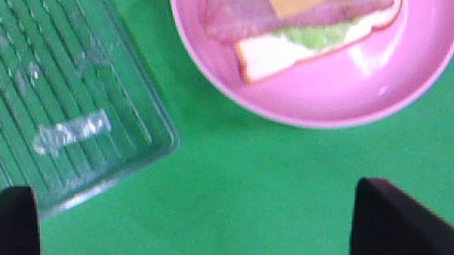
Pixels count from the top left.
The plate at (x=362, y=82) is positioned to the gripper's right.
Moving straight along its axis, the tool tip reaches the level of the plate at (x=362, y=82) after 0.277 meters.
